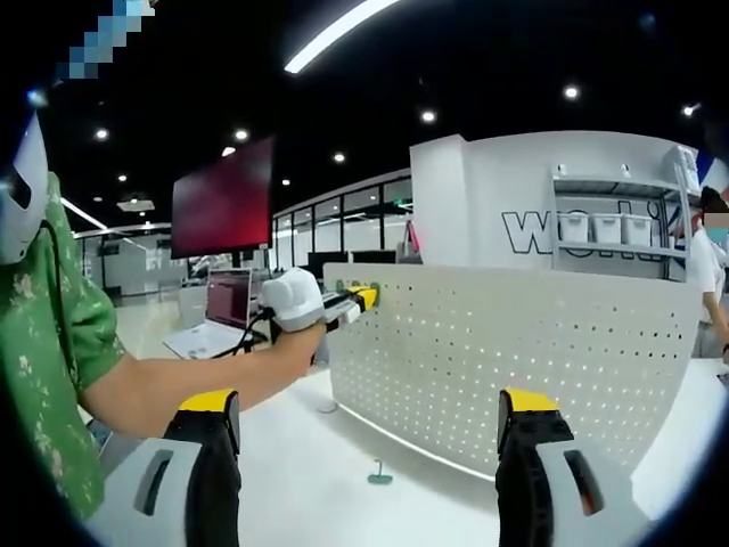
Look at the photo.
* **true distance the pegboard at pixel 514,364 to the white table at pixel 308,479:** 39.8 cm
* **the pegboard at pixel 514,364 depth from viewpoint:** 26.8 cm
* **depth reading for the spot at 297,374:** 30.2 cm
